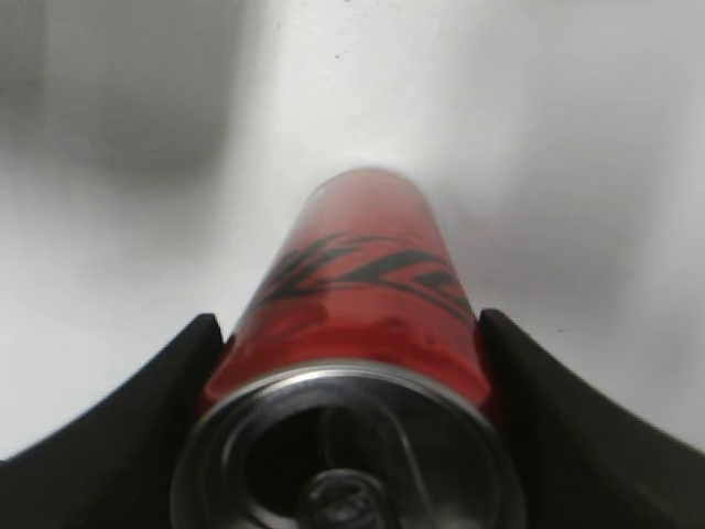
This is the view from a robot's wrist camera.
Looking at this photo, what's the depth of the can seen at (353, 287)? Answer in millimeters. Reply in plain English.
The can seen at (353, 287) lies at roughly 94mm from the camera.

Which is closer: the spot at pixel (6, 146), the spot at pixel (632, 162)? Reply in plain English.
From the camera's viewpoint, the closer of the spot at pixel (6, 146) and the spot at pixel (632, 162) is the spot at pixel (632, 162).

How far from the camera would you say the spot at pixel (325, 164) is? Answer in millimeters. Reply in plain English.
The spot at pixel (325, 164) lies at roughly 206mm from the camera.

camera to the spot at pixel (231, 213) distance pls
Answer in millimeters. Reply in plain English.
The spot at pixel (231, 213) lies at roughly 219mm from the camera.

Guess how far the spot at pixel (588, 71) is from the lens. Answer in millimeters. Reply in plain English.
The photo places the spot at pixel (588, 71) at a depth of 183mm.

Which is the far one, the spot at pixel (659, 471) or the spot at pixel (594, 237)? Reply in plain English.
Of the spot at pixel (659, 471) and the spot at pixel (594, 237), the camera is farther from the spot at pixel (594, 237).

